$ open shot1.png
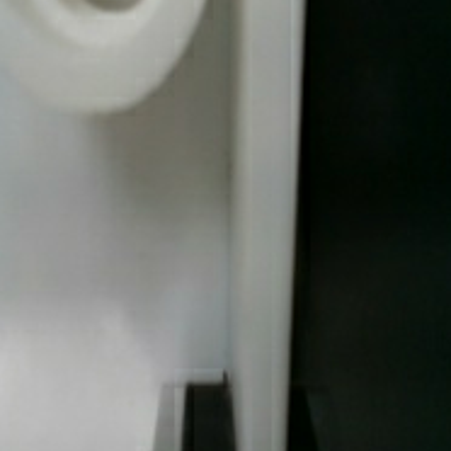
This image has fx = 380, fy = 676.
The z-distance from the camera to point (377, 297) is 9.2 cm.
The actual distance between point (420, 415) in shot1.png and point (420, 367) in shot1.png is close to 0.8 cm.
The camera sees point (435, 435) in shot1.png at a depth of 10.1 cm.
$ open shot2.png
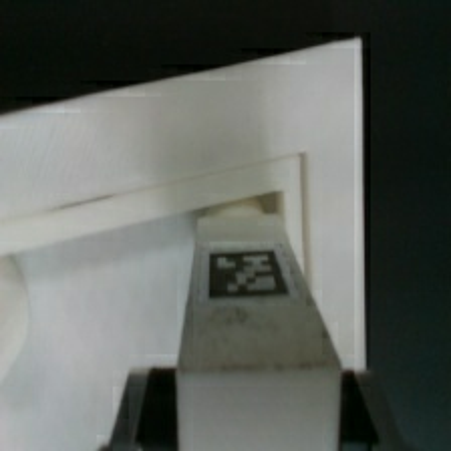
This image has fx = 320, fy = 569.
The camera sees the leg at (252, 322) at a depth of 6.8 cm.
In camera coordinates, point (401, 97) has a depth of 14.1 cm.
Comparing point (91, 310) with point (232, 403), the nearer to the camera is point (232, 403).
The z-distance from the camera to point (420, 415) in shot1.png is 10.0 cm.
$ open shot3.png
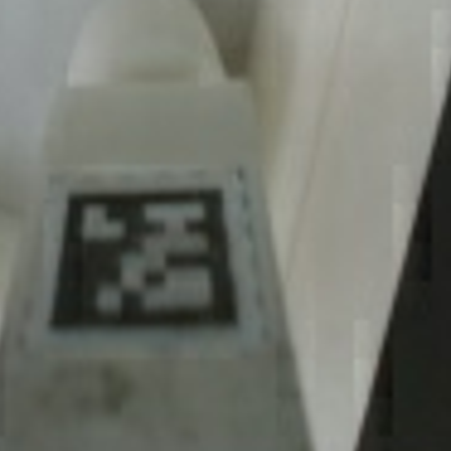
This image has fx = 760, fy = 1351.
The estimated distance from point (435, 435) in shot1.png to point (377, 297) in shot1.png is 2.9 cm.
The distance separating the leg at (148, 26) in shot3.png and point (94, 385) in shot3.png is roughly 6.4 cm.
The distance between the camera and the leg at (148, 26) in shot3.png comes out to 13.2 cm.
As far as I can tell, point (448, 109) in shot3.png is 17.3 cm from the camera.
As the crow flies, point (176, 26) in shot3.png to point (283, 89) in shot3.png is 2.0 cm.
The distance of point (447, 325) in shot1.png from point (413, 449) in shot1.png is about 2.1 cm.
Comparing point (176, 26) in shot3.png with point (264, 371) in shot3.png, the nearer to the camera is point (264, 371) in shot3.png.
